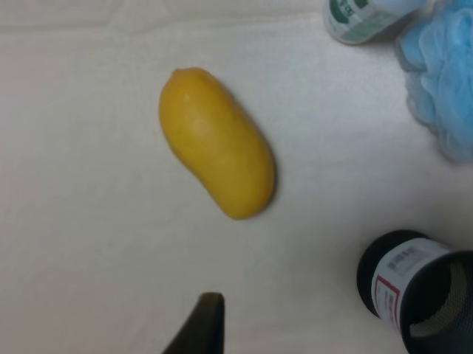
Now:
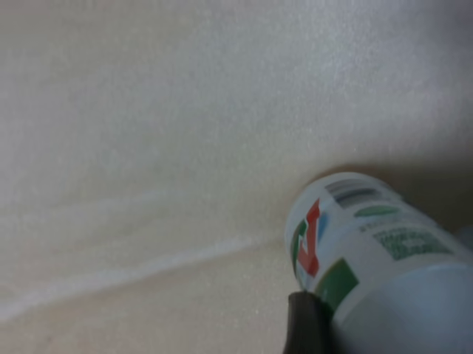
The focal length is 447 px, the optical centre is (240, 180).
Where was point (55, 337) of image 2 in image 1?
[174, 47]
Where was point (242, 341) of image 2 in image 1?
[281, 74]
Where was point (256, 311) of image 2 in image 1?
[293, 56]
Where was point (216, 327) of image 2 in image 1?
[268, 62]
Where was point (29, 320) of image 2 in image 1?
[162, 32]
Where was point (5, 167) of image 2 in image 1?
out of view
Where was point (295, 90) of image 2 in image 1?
out of view
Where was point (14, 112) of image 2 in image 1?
out of view
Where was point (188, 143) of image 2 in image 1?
out of view
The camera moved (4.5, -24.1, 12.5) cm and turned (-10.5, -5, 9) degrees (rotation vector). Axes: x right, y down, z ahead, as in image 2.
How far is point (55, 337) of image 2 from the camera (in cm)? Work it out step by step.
In image 1: (174, 47)
Lens distortion: small
Without the rotation = (174, 47) rotated by (10.5, 5, -9) degrees = (182, -36)
Shift in y = -36 − 337 = -373 px
Pixels from centre = -36 − 180 = -216 px
Depth = (focal length × move down − pixels from centre × move ahead) / shift = (447 × (-24.1) − (-216) × 12.5) / (-373) = (-10772.7 − (-2700)) / (-373) = -8072.7 / (-373) = 21.6 cm
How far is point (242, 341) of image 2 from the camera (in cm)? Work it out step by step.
In image 1: (281, 74)
Lens distortion: small
Without the rotation = (281, 74) rotated by (10.5, 5, -9) degrees = (299, -28)
Shift in y = -28 − 341 = -369 px
Pixels from centre = -28 − 180 = -208 px
Depth = (focal length × move down − pixels from centre × move ahead) / shift = (447 × (-24.1) − (-208) × 12.5) / (-369) = (-10772.7 − (-2600)) / (-369) = -8172.7 / (-369) = 22.1 cm
